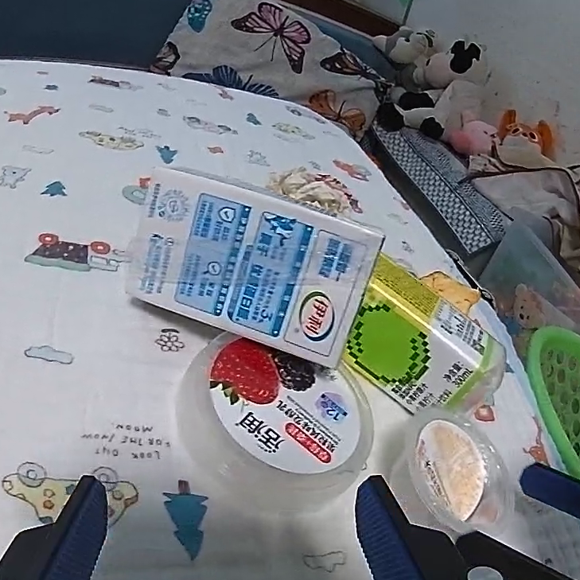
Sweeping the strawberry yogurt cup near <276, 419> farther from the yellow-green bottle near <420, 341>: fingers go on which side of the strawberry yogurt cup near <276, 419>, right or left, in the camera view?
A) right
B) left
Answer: A
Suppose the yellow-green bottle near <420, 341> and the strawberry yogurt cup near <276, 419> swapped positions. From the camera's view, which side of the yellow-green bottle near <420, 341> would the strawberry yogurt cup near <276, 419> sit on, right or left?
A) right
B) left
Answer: A
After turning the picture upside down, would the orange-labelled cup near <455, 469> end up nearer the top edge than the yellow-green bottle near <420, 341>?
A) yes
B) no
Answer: A
